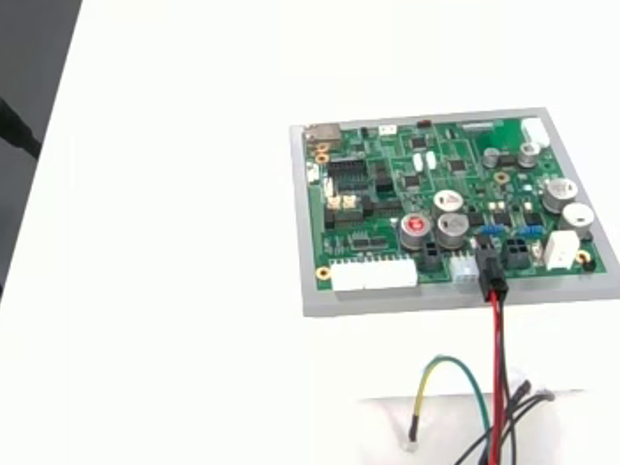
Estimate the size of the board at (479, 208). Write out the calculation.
Actual size ≈ 18.9 cm
Edges: (303, 221), (588, 201)
Size in pixels = √((588 - 303)² + (221 - 201)²) = 286 px
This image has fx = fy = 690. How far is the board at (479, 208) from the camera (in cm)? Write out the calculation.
Depth = focal length × actual size / size in pixels = 690 × 18.9 / 286 = 45.6 cm
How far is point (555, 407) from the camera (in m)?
0.522
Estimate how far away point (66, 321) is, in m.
0.612
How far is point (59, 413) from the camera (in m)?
0.553
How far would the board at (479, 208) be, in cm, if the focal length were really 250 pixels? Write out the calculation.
Depth = focal length × actual size / size in pixels = 250 × 18.9 / 286 = 16.5 cm
